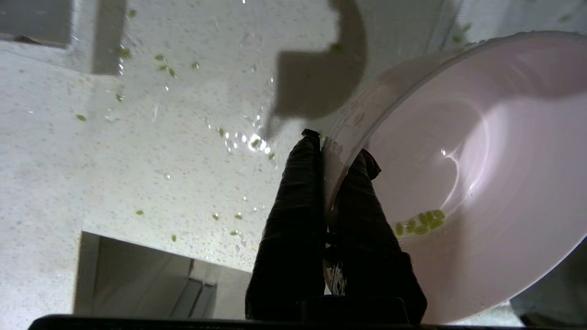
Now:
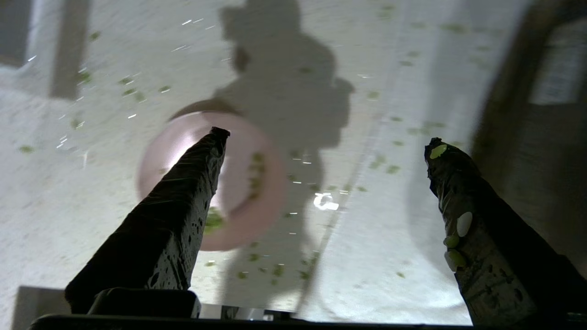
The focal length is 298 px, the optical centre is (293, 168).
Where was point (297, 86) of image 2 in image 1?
[328, 62]
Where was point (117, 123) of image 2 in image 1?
[153, 97]
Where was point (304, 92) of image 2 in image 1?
[335, 69]
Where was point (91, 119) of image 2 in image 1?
[131, 93]
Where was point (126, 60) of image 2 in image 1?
[160, 37]
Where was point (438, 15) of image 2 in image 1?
out of view
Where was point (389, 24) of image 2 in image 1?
out of view
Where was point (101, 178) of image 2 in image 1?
[140, 146]
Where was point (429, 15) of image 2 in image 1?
out of view
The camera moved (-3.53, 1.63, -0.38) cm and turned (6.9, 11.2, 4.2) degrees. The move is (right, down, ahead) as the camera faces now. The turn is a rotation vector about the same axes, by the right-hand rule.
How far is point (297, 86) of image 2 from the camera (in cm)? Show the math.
Match in image 1: (328, 62)
Lens distortion: small
Without the rotation = (328, 62) rotated by (-6.9, -11.2, -4.2) degrees = (263, 101)
Disparity in x = 263 − 297 = -34 px
Pixels from centre = 263 − 293 = -30 px
Depth = (focal length × move right − pixels from centre × move ahead) ÷ disparity = (298 × (-3.53) − (-30) × (-0.38)) ÷ (-34) = (-1051.94 − 11.4) ÷ (-34) = -1063.34 ÷ (-34) = 31.3 cm
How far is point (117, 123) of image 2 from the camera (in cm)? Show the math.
Match in image 1: (153, 97)
Lens distortion: small
Without the rotation = (153, 97) rotated by (-6.9, -11.2, -4.2) degrees = (73, 141)
Disparity in x = 73 − 117 = -44 px
Pixels from centre = 73 − 293 = -220 px
Depth = (focal length × move right − pixels from centre × move ahead) ÷ disparity = (298 × (-3.53) − (-220) × (-0.38)) ÷ (-44) = (-1051.94 − 83.6) ÷ (-44) = -1135.54 ÷ (-44) = 25.8 cm
